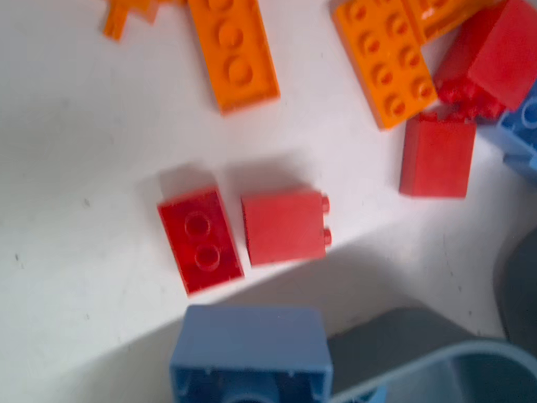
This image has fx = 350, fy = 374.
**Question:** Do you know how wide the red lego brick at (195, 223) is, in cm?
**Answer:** about 3.1 cm

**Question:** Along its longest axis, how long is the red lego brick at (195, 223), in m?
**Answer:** about 0.047 m

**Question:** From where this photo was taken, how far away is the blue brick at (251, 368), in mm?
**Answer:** about 66 mm

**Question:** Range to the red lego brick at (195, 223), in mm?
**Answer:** about 179 mm

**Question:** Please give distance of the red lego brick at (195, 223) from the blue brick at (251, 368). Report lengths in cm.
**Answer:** about 12.0 cm

